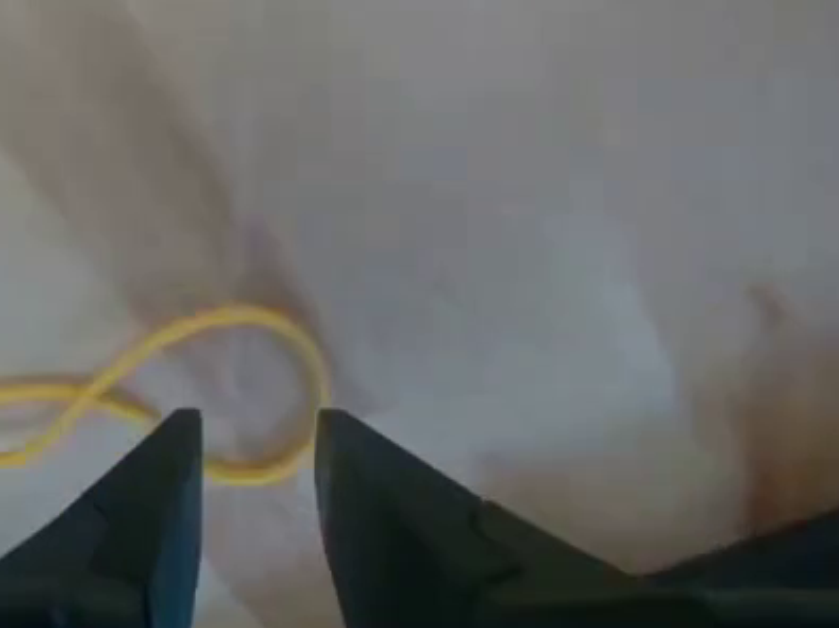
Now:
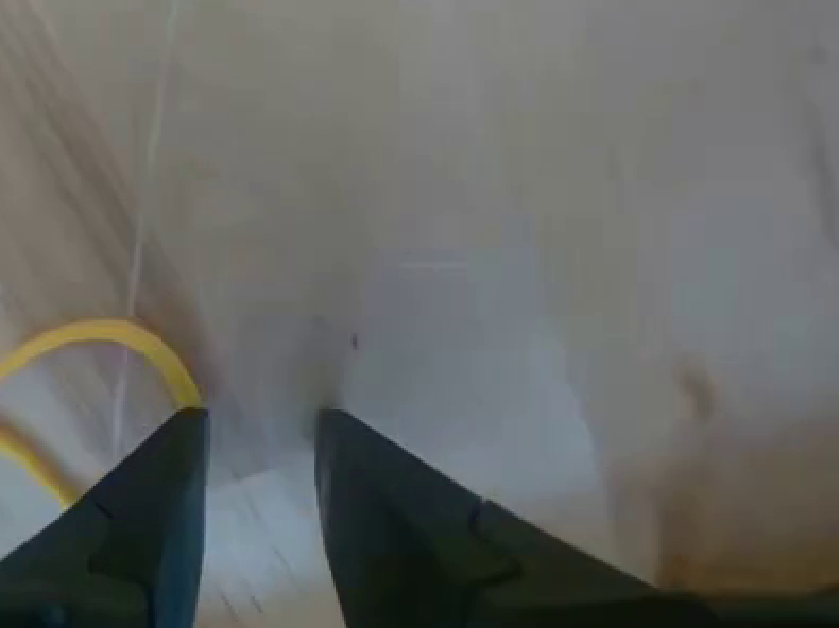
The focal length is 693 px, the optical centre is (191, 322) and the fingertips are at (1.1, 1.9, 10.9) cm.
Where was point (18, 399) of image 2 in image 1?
[148, 381]
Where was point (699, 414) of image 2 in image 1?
[769, 323]
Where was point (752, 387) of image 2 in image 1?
[818, 292]
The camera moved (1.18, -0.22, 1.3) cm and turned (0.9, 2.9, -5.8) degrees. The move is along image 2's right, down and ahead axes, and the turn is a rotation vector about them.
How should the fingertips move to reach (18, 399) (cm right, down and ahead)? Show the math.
Match in image 1: (148, 381)
Lens distortion: small
Corrected for the turn = (148, 381) rotated by (-0.9, -2.9, 5.8) degrees = (106, 386)
Parallax in x = 106 - 18 = 88 px
Pixels from centre = 106 - 191 = -85 px
Depth = (focal length * move right - pixels from centre * move ahead) / parallax = (693 * 1.18 - (-85) * 1.3) / 88 = (817.74 - (-110.5)) / 88 = 928.24 / 88 = 10.5 cm
Right of the camera = (x - centre x) * depth / focal length = (18 - 191) * 10.5 / 693 = -2.6 cm
Down from the camera = (y - centre y) * depth / focal length = (399 - 322) * 10.5 / 693 = 1.2 cm
From the fingertips = (right, down, depth) - fingertips = (-2.6, 1.2, 10.5) - (1.1, 1.9, 10.9) = (-3.7, -0.7, -0.4) cm
Would the fingertips close on that exact spot? maybe
